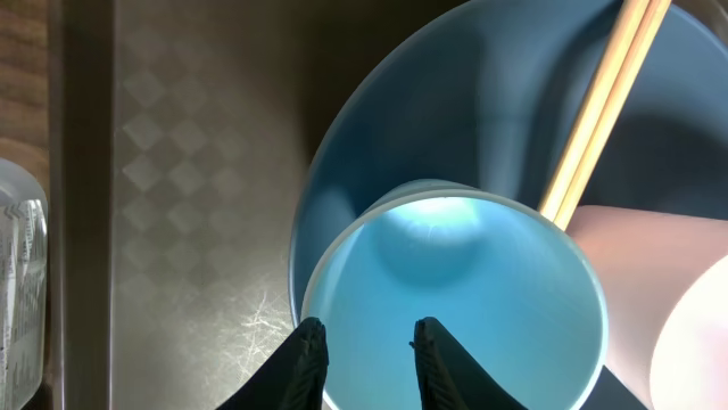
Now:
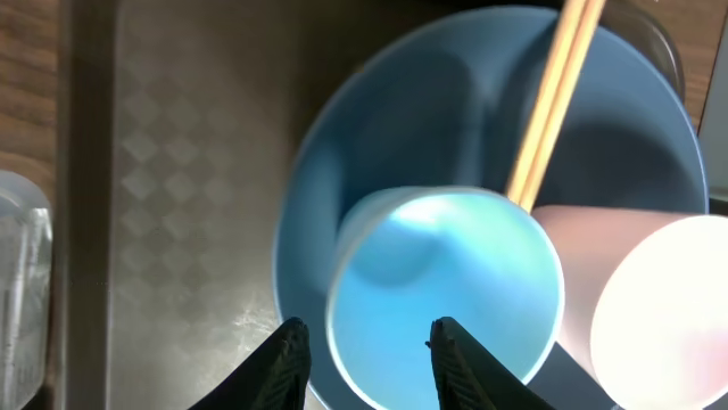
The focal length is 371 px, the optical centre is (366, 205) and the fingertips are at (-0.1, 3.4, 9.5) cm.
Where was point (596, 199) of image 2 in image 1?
[643, 200]
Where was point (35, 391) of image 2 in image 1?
[35, 390]
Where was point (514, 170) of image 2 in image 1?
[560, 169]
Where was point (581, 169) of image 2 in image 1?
[630, 165]
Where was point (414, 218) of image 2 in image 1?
[441, 219]
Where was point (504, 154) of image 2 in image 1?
[544, 148]
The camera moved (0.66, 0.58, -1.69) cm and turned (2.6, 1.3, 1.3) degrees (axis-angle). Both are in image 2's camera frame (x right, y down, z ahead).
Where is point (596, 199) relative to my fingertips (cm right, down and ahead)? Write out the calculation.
Same point in image 1: (643, 200)
Lens distortion: small
With the camera's turn undone = (643, 200) rotated by (-2.6, -1.3, -1.3) degrees = (630, 211)
Parallax in x = 630 - 596 = 34 px
Pixels from centre = 630 - 366 = 264 px
Depth = (focal length · move right - pixels from centre · move ahead) / parallax = (371 · 0.66 - 264 · (-1.69)) / 34 = (244.86 - (-446.16)) / 34 = 691.02 / 34 = 20.3 cm
Right of the camera = (x - centre x) · depth / focal length = (596 - 366) · 20.3 / 371 = 12.6 cm
Down from the camera = (y - centre y) · depth / focal length = (199 - 205) · 20.3 / 371 = -0.3 cm
From the fingertips = (right, down, depth) - fingertips = (12.6, -0.3, 20.3) - (-0.1, 3.4, 9.5) = (12.7, -3.7, 10.8) cm
Would closing now pinch that exact spot? no
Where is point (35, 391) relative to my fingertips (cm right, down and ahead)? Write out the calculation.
Same point in image 1: (35, 390)
Lens distortion: small
With the camera's turn undone = (35, 390) rotated by (-2.6, -1.3, -1.3) degrees = (16, 424)
Parallax in y = 424 - 391 = 33 px
Pixels from centre = 424 - 205 = 219 px
Depth = (focal length · move down - pixels from centre · move ahead) / parallax = (371 · 0.58 - 219 · (-1.69)) / 33 = (215.18 - (-370.11)) / 33 = 585.29 / 33 = 17.7 cm
Right of the camera ≈ -16.0 cm
Down from the camera ≈ 8.9 cm
From the fingertips = (right, down, depth) - fingertips = (-16.0, 8.9, 17.7) - (-0.1, 3.4, 9.5) = (-15.9, 5.5, 8.2) cm
Would closing now pinch that exact spot? no
